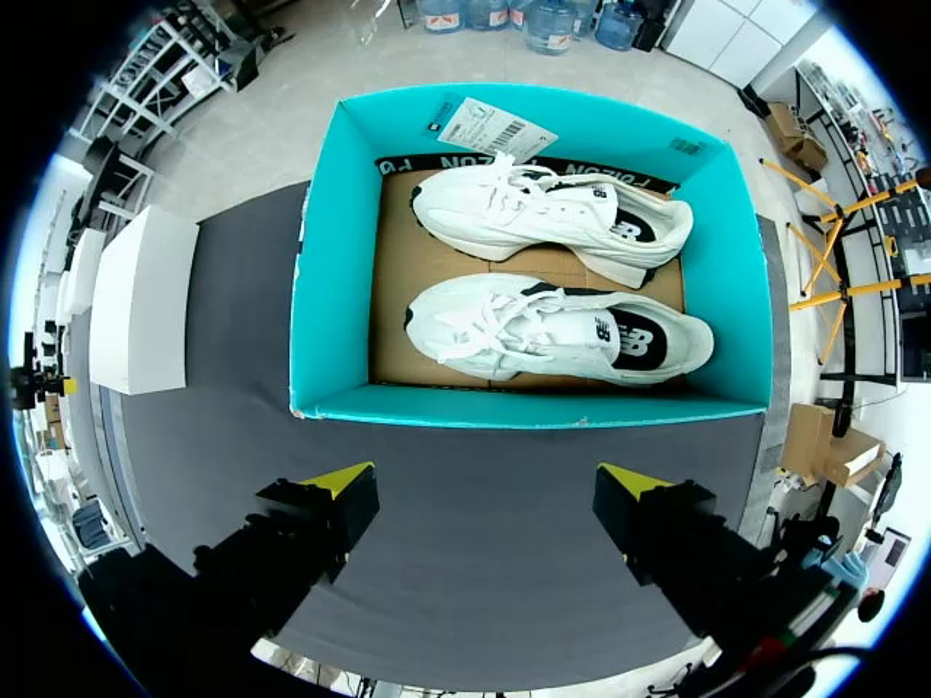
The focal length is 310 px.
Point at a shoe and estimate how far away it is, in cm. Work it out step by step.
Position in the image: (489, 326)
Opposite edges: (557, 373), (560, 288)
Span in pixels = sqrt((560 - 557)**2 + (373 - 288)**2) = 85 px
Actual span ~ 7.2 cm
Depth = focal length * actual span / span in pixels = 310 * 7.2 / 85 = 26.3 cm
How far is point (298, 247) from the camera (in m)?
0.18
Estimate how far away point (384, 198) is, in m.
0.33
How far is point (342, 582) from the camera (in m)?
0.34
